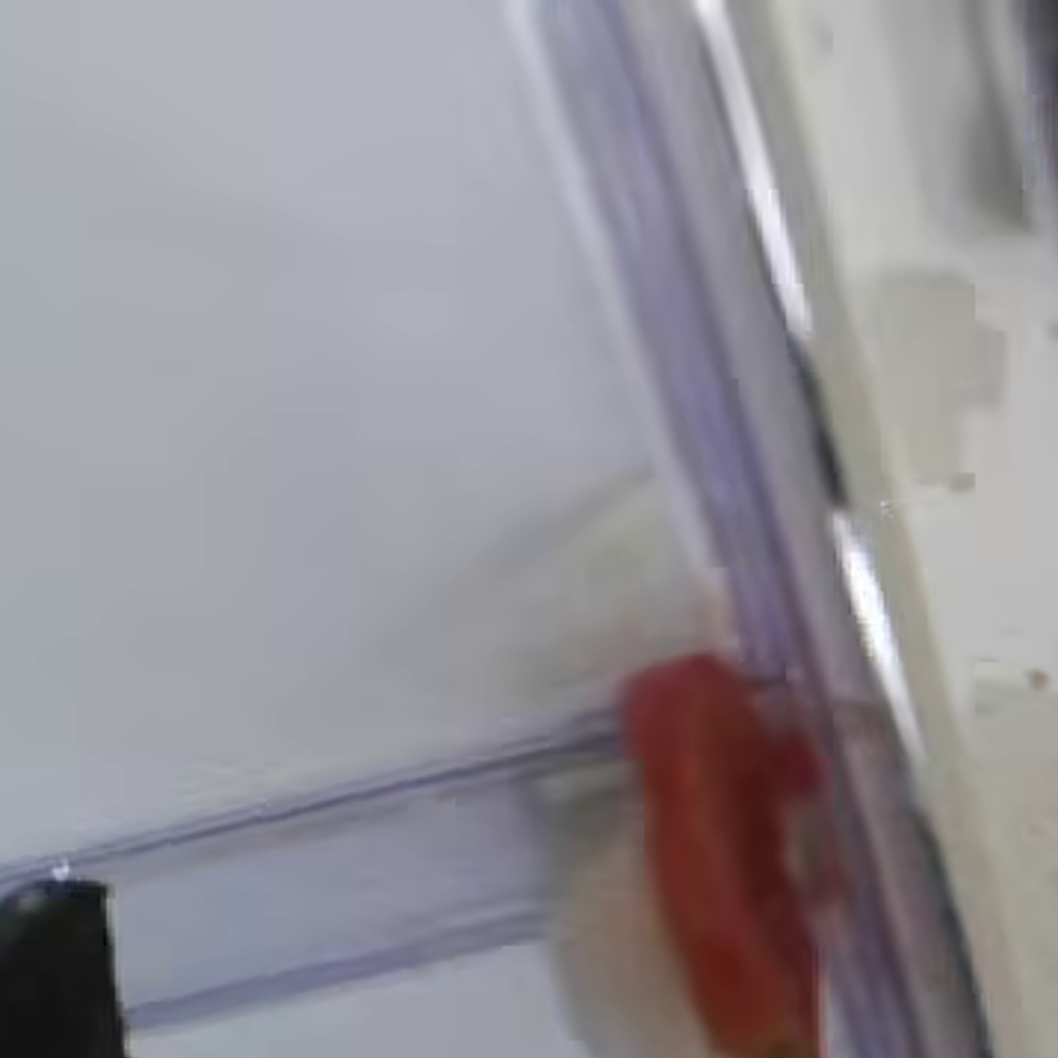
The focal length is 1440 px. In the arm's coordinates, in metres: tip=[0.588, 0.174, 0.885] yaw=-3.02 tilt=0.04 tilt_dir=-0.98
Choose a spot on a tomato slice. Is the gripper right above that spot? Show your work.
Tomato slice: pixel (719, 775)
Where the gripper would land: (660, 713)
Error right in the image ≈ 0.007 m
Error up in the image ≈ -0.007 m
Image right, in the arm's axes = (cos(yaw), sin(yaw)) = (cos(-3.02), sin(-3.02)) = (-0.993, -0.121)
Image up, in the arm's axes = (-sin(yaw), cos(yaw)) = (0.121, -0.993)
Move = error right * image right + error up * image up = 0.007 * (-0.993, -0.121) + (-0.007) * (0.121, -0.993) = (-0.008, 0.006) m
Target = tip + move = (0.588, 0.174) + (-0.008, 0.006) = (0.580, 0.180) m
Distance to move = sqrt((-0.008)^2 + 0.006^2) = 0.010 m
Lined up (within 0.02 m)? 0.010 < 0.02, so yes
